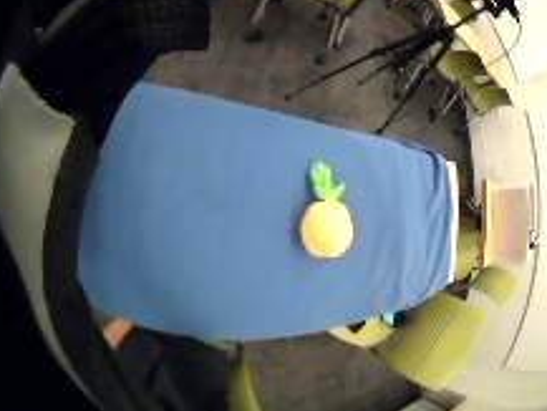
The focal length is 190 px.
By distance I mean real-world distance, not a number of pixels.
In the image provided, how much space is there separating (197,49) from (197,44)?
0.152 ft

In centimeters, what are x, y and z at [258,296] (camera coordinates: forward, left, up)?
(35.4, 3.5, -17.1)

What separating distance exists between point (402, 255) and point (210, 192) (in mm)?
484

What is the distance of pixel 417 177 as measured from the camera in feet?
1.46

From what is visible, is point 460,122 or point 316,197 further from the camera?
point 460,122

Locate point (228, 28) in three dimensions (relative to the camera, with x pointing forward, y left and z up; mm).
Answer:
(1040, 434, 1230)

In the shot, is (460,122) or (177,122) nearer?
(177,122)

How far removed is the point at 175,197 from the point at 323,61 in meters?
1.47

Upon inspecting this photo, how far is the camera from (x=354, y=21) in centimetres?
124.4

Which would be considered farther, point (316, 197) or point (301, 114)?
point (301, 114)

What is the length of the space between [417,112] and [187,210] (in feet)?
7.00

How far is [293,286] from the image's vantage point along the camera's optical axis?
1.216 ft

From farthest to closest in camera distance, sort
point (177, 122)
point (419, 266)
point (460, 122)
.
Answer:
point (460, 122) > point (419, 266) > point (177, 122)

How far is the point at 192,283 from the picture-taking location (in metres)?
0.33

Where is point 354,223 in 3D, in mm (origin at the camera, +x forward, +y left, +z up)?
(400, -176, -43)

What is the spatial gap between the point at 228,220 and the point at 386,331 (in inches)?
40.45

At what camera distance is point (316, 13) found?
116.1 cm

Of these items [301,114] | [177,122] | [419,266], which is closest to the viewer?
[177,122]

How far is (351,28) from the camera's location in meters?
1.24

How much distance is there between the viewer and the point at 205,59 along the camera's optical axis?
102.5 centimetres

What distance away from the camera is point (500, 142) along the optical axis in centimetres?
120.7

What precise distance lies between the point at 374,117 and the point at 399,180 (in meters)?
1.17

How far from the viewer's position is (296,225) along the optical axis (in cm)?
37.0
